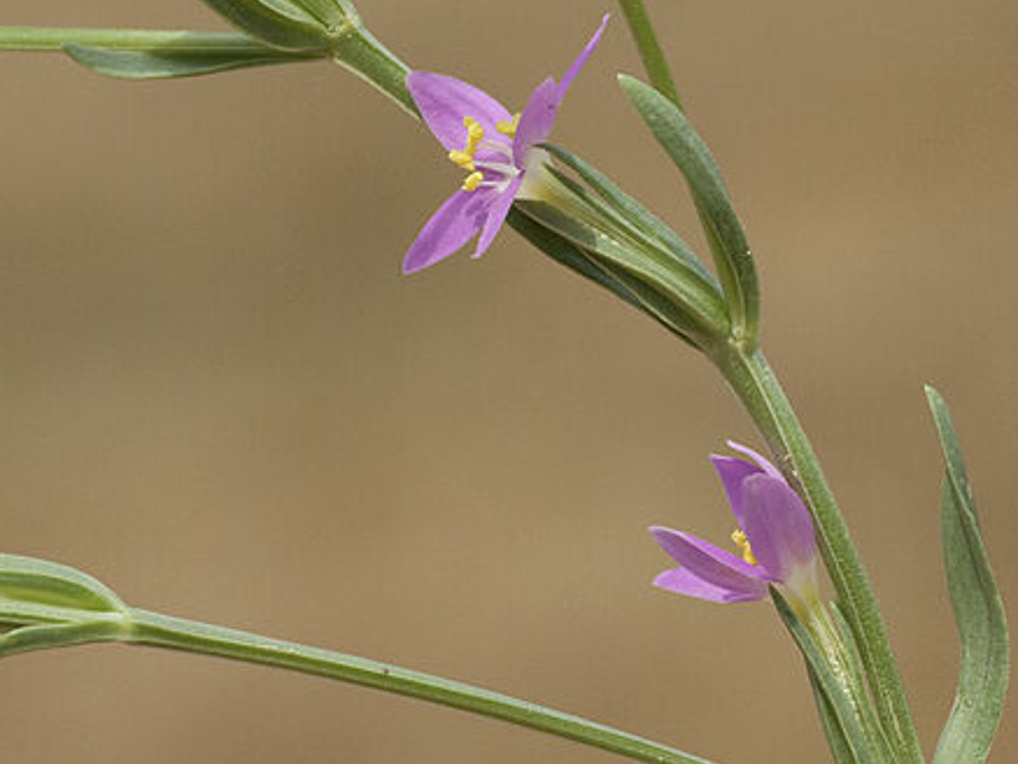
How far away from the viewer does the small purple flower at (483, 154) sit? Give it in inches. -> around 3.8 inches
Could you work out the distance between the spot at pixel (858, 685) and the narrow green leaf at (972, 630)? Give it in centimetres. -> around 0.5 centimetres
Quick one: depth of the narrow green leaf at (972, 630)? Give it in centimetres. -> around 10.0 centimetres
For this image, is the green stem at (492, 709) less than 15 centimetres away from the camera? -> yes
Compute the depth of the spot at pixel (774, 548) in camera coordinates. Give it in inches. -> around 3.8 inches
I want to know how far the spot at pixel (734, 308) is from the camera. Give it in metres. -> around 0.096 metres
